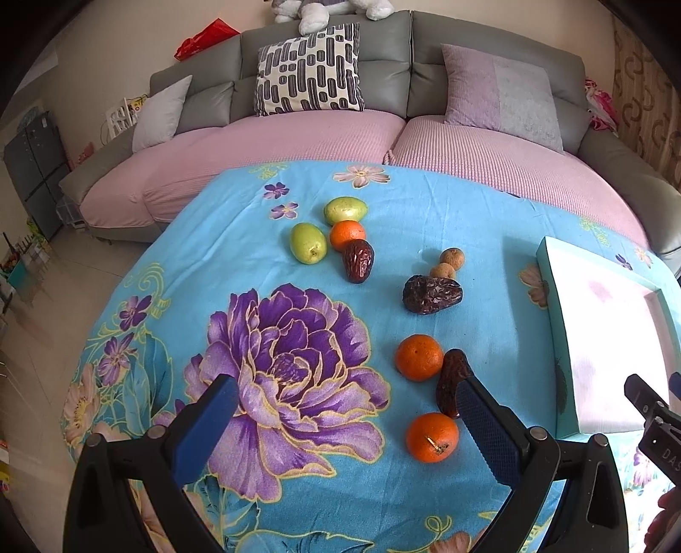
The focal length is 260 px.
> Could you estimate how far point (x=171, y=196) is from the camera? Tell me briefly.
It's roughly 60.2 centimetres from the lens.
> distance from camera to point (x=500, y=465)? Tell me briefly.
Maybe 6.3 centimetres.
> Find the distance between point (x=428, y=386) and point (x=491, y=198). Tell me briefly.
roughly 31.7 centimetres
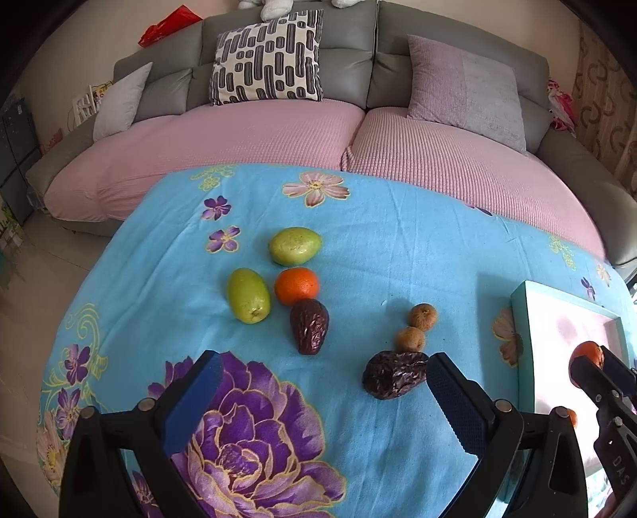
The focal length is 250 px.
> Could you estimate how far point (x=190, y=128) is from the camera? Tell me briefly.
It's roughly 50.6 centimetres from the lens.
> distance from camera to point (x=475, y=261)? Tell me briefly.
Maybe 25.4 centimetres.
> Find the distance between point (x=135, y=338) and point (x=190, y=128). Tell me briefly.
roughly 60.3 centimetres
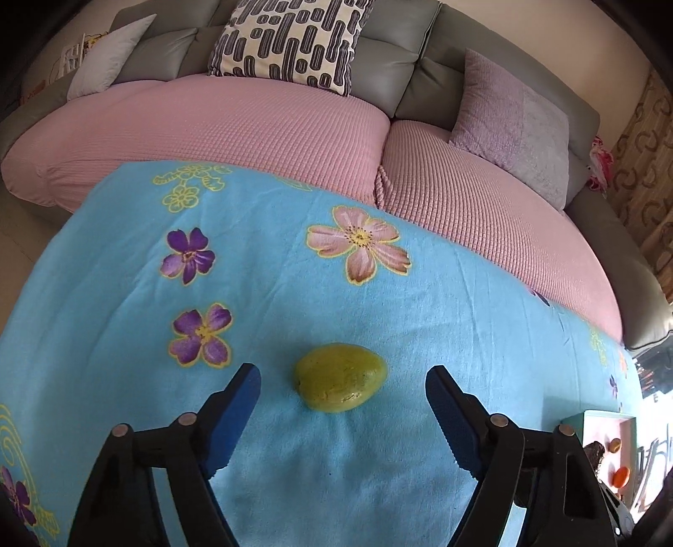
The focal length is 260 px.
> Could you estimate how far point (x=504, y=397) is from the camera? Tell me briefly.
It's roughly 17.3 centimetres from the lens.
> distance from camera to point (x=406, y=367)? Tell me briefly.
Maybe 16.6 centimetres.
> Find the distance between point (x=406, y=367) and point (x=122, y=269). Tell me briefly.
roughly 21.4 centimetres
